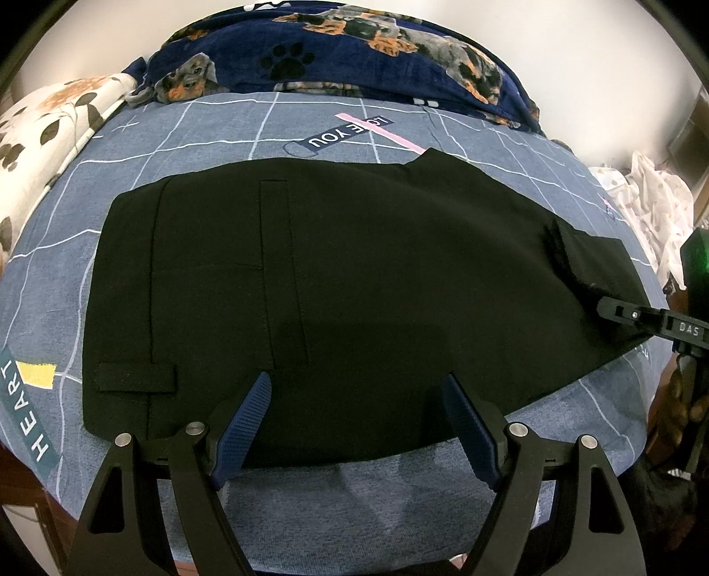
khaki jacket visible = N
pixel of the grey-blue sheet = (213, 133)
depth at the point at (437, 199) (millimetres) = 196
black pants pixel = (355, 266)
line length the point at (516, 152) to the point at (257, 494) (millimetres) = 541
